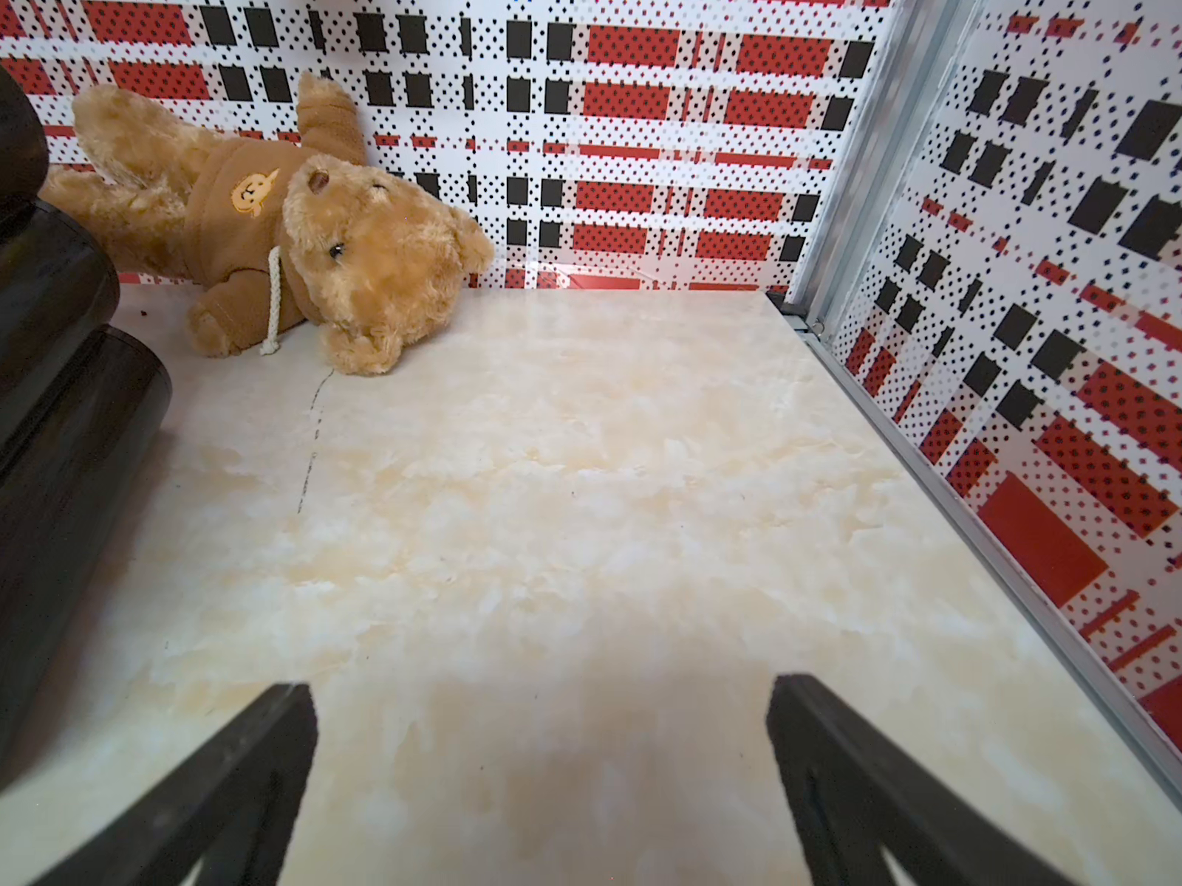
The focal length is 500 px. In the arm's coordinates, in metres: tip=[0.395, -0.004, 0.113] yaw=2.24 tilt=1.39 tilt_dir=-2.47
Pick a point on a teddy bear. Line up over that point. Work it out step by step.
Teddy bear: at (284, 224)
Where the gripper would land: (528, 882)
Gap right in the picture ≈ -0.168 m
Gap up in the picture ≈ 0.287 m
Picture right, in the arm's axes = (cos(yaw), sin(yaw)) = (cos(2.24), sin(2.24)) = (-0.620, 0.784)
Picture up, in the arm's axes = (-sin(yaw), cos(yaw)) = (-0.784, -0.620)
Move = gap right × picture right + gap up × picture up = -0.168 × (-0.620, 0.784) + 0.287 × (-0.784, -0.620) = (-0.121, -0.310) m
Goal = tip + move = (0.395, -0.004) + (-0.121, -0.310) = (0.274, -0.314) m
Distance to move = √((-0.121)² + (-0.310)²) = 0.333 m
Lined up already (within 0.02 m)? 0.333 ≥ 0.02, so no
